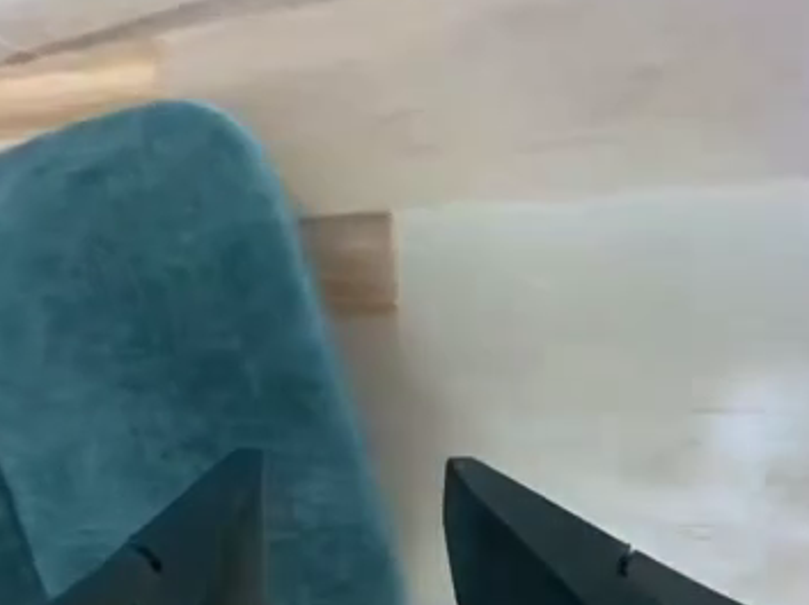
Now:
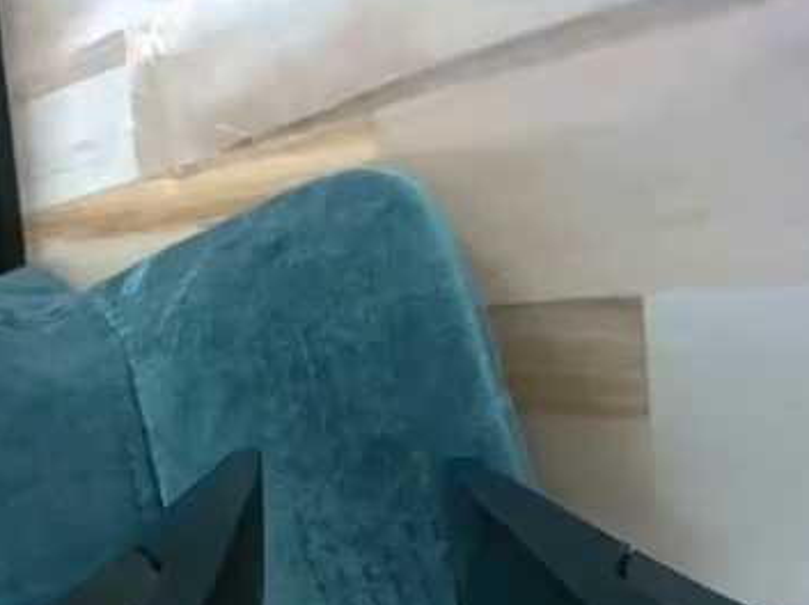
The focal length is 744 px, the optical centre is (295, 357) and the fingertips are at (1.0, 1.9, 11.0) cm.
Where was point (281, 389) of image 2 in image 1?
[111, 312]
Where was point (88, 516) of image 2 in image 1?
out of view
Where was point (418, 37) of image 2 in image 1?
out of view
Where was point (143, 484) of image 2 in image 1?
out of view
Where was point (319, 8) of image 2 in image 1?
out of view
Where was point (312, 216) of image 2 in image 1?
[130, 145]
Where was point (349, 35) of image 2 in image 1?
out of view
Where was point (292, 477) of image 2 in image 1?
[126, 392]
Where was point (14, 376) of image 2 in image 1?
out of view
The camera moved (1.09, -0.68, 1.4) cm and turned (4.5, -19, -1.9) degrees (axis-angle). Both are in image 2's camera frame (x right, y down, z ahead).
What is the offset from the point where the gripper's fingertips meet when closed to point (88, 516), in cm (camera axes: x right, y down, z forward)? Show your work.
Same point in image 1: out of view, so can't triangulate
Depth ≈ 16.6 cm
Right of the camera = (x - centre x) × depth / focal length = (88 - 295) × 16.6 / 744 = -4.6 cm
Down from the camera = (y - centre y) × depth / focal length = (516 - 357) × 16.6 / 744 = 3.5 cm
From the fingertips = (right, down, depth) - fingertips = (-4.6, 3.5, 16.6) - (1.0, 1.9, 11.0) = (-5.6, 1.6, 5.6) cm
Between the fingers? no
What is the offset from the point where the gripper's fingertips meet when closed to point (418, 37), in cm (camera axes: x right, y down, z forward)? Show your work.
Same point in image 1: out of view, so can't triangulate
Depth ≈ 15.5 cm
Right of the camera = (x - centre x) × depth / focal length = (418 - 295) × 15.5 / 744 = 2.6 cm
Down from the camera = (y - centre y) × depth / focal length = (37 - 357) × 15.5 / 744 = -6.7 cm
From the fingertips = (right, down, depth) - fingertips = (2.6, -6.7, 15.5) - (1.0, 1.9, 11.0) = (1.6, -8.6, 4.5) cm
Between the fingers? no
